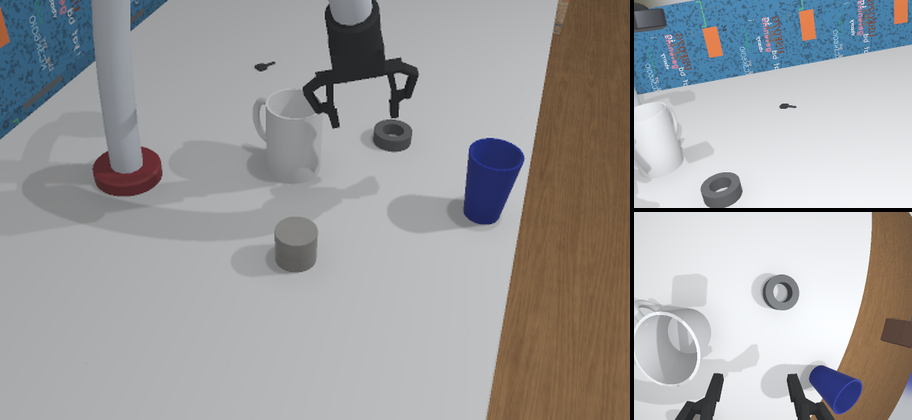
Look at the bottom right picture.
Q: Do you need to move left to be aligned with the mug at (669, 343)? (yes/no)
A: Yes.
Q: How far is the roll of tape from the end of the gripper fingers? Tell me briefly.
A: Approximately 5.9 inches.
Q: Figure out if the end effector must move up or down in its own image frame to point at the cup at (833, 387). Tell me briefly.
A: Camera frame says down.
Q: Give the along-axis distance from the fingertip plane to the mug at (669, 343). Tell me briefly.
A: 2.5 inches.
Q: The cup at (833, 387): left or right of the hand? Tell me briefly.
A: That's right.
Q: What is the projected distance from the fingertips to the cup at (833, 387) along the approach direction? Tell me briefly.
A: Roughly 1.0 inches.
